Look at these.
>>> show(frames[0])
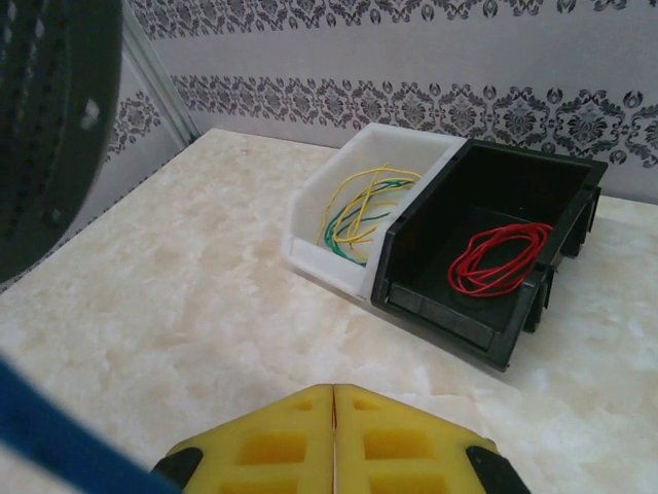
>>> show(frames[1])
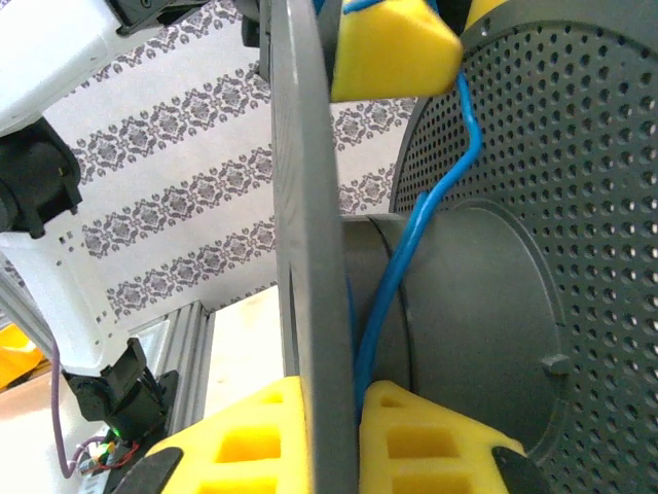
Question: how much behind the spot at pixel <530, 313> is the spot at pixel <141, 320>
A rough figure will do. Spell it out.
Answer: twenty-nine inches

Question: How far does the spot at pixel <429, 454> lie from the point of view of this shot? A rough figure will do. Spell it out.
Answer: three inches

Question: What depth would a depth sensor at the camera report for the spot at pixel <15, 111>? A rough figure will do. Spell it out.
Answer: twelve inches

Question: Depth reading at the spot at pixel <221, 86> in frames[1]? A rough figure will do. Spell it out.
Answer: twenty-seven inches

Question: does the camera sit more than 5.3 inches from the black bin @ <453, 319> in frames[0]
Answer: yes

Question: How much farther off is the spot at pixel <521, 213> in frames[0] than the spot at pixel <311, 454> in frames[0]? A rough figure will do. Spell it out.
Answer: thirteen inches

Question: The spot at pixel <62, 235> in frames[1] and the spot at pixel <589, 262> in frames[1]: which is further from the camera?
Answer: the spot at pixel <62, 235> in frames[1]

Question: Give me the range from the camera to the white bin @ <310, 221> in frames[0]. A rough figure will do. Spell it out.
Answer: seventeen inches

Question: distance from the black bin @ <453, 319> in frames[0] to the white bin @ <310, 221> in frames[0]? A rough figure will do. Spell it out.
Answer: seven inches

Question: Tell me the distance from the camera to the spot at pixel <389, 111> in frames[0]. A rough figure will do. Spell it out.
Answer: nineteen inches

